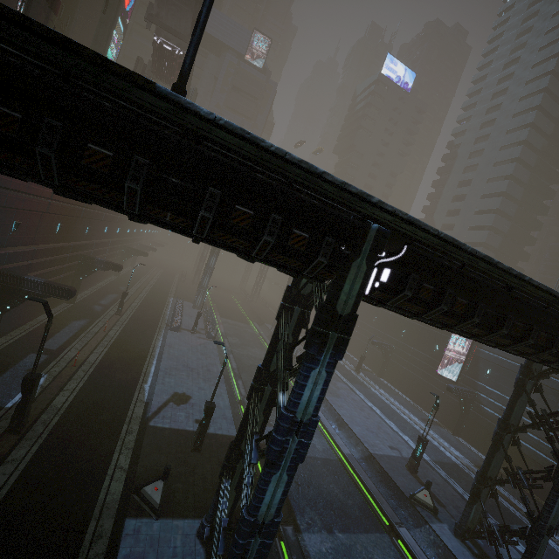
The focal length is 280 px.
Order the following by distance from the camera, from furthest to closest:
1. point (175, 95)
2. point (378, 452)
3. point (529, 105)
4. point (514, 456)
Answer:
1. point (529, 105)
2. point (514, 456)
3. point (378, 452)
4. point (175, 95)

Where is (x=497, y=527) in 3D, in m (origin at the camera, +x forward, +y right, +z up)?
(13.31, 10.38, -11.84)

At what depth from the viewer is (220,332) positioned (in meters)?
35.8

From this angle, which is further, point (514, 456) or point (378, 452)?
point (514, 456)

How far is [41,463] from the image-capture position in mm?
10719

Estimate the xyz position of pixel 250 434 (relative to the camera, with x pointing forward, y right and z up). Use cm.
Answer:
(881, -92, -489)

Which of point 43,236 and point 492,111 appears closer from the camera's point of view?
point 43,236

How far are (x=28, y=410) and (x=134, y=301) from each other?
936 inches

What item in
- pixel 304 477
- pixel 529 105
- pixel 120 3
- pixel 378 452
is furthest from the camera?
pixel 529 105

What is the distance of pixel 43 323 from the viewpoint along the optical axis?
2114 centimetres

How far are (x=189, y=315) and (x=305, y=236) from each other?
3327 cm

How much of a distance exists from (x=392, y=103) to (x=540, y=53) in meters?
29.1

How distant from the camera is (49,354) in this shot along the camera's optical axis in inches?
696

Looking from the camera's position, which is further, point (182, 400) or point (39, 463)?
point (182, 400)

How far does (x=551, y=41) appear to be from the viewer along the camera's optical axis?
47594mm

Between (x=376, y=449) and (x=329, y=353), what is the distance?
1769 cm

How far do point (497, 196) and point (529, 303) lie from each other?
52.1m

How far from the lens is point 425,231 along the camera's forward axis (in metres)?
6.33

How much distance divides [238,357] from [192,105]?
29.6 metres

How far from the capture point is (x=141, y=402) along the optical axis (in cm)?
1627

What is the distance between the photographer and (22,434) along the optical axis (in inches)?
458

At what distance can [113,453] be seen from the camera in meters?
12.3

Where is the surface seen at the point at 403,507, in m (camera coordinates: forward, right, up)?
(16.12, 7.13, -13.18)
